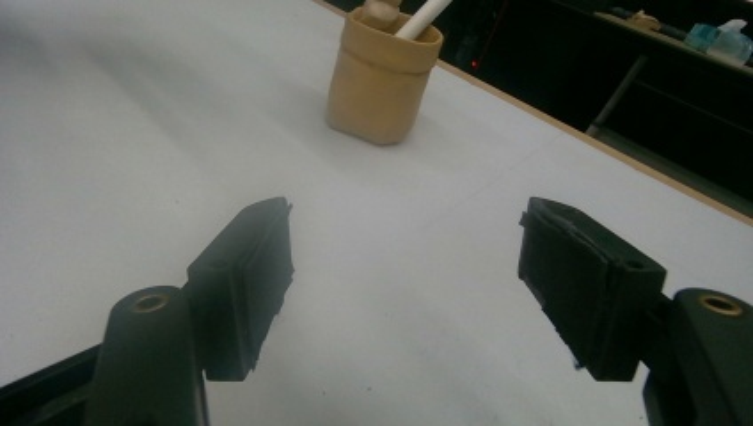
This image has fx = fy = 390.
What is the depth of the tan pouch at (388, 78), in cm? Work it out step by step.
Physical span ~ 6.1 cm
Edge pixels: (337, 61), (423, 90)
Span in the image = sqrt((423 - 337)**2 + (90 - 61)**2) = 91 px
Depth = focal length * physical span / span in the image = 390 * 6.1 / 91 = 26.1 cm
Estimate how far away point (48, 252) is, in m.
0.15
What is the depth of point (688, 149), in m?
1.40
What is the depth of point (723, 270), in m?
0.28
